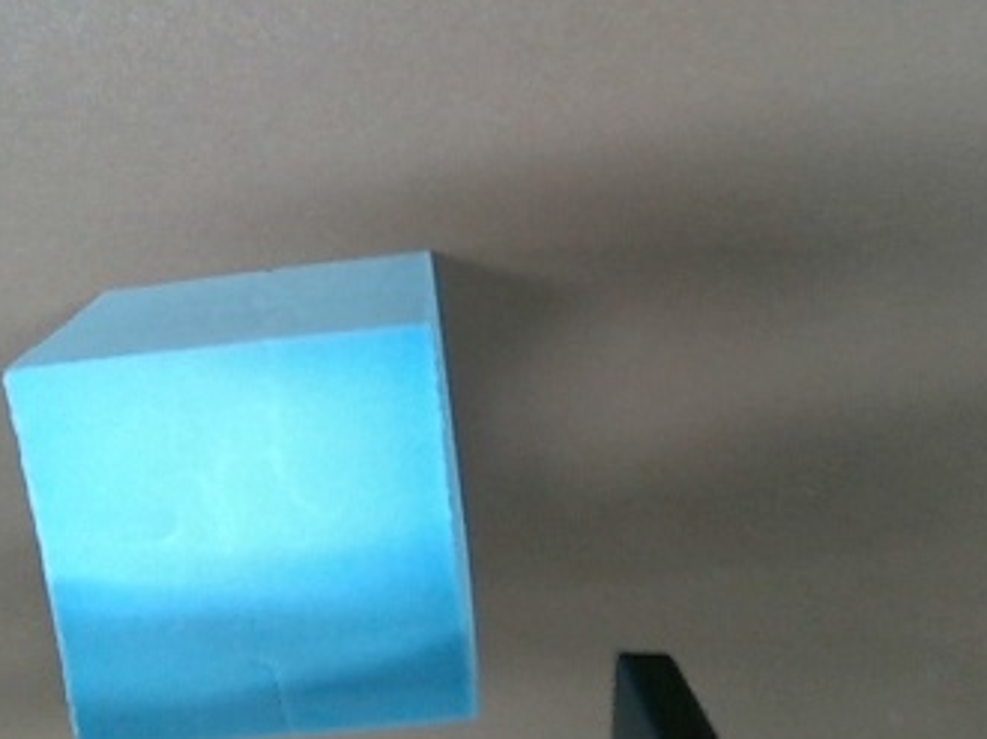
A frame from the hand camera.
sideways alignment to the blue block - left: 0.5 centimetres
